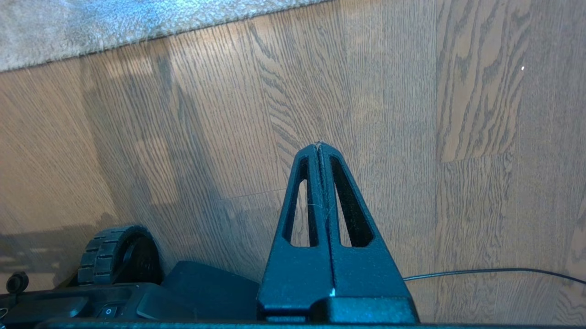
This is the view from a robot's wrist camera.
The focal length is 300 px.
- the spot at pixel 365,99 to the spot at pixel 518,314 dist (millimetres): 586
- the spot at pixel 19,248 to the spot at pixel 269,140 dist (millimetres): 546
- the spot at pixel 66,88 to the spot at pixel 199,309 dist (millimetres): 394
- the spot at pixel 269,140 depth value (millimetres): 474
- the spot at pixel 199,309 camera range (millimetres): 456
